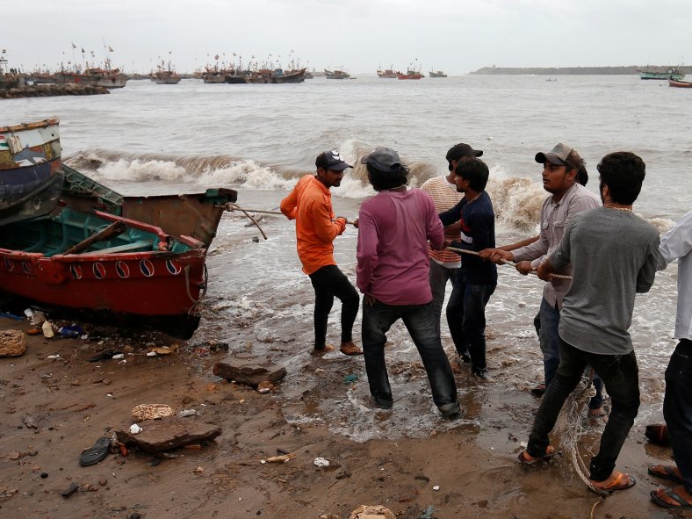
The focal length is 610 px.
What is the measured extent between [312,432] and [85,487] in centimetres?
140

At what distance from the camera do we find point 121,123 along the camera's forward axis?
3410cm

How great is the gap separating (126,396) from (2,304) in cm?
304

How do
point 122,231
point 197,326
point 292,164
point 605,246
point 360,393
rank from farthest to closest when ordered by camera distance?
1. point 292,164
2. point 122,231
3. point 197,326
4. point 360,393
5. point 605,246

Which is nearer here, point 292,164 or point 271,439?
point 271,439

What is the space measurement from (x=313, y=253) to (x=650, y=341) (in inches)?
132

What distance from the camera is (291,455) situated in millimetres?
3839

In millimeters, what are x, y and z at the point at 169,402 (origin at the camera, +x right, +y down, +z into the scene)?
(-1336, 1082, 4658)

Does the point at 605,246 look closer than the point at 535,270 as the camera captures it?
Yes

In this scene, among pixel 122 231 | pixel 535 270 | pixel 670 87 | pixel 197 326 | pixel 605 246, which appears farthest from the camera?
pixel 670 87

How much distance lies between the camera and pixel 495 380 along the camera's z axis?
15.8 ft

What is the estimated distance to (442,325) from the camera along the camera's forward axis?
623 centimetres

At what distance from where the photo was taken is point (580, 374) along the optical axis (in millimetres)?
3169

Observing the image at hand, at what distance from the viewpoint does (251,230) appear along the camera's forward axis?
424 inches

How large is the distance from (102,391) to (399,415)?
2.34 m

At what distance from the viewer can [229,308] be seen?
687 centimetres

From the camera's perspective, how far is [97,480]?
361cm

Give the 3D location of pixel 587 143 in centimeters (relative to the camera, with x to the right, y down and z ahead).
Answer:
(861, -412, 2144)

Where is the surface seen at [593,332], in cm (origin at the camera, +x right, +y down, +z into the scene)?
(120, 35, 293)

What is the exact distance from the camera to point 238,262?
346 inches

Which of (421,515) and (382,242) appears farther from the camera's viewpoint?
(382,242)

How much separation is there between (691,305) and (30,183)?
727 centimetres

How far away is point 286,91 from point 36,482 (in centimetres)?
6964
